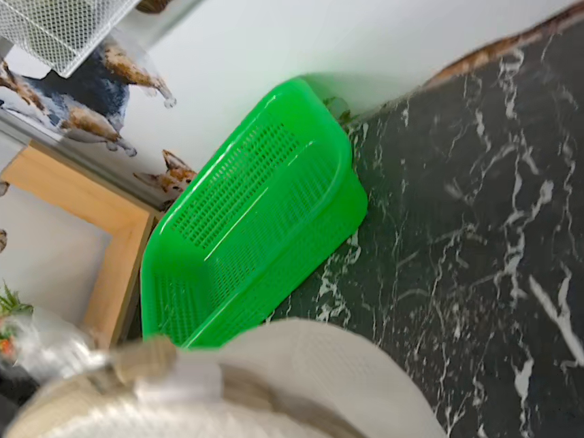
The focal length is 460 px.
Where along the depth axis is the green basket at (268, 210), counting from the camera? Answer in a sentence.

The camera sees the green basket at (268, 210) at a depth of 0.727 metres.

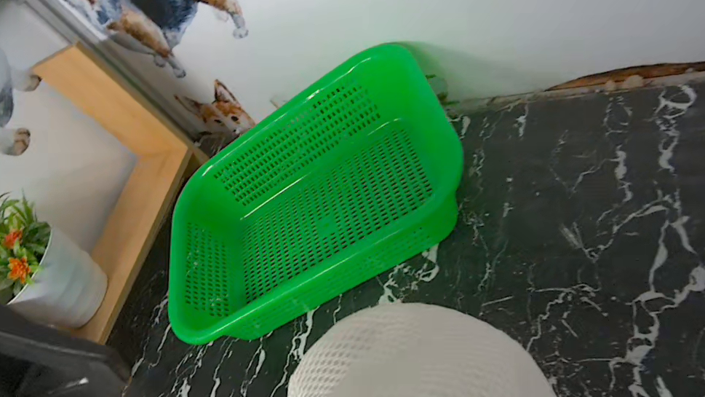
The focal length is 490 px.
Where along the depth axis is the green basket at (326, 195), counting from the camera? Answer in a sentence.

The camera sees the green basket at (326, 195) at a depth of 0.670 metres.

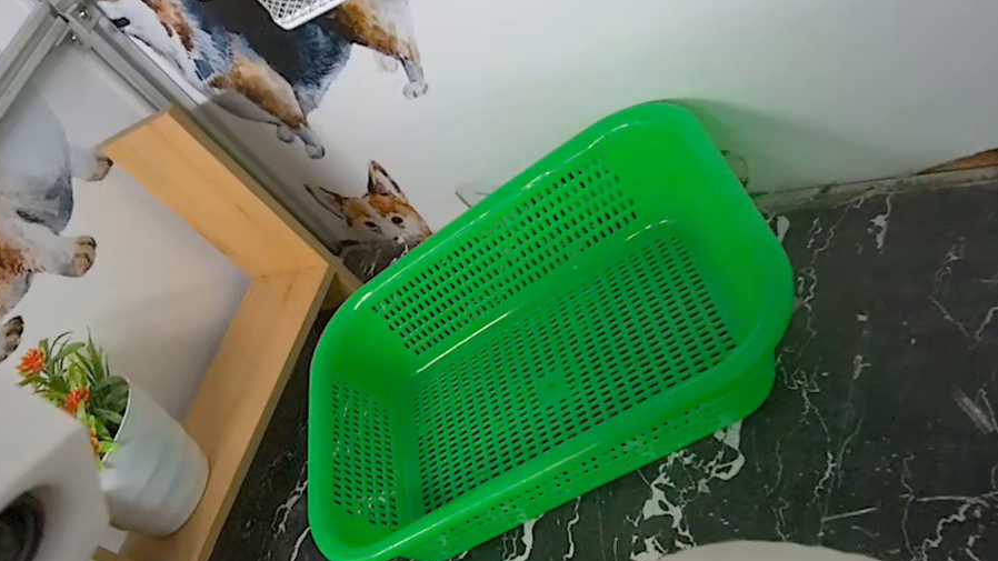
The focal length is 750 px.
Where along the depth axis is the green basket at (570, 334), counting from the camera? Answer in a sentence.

The camera sees the green basket at (570, 334) at a depth of 0.643 metres.

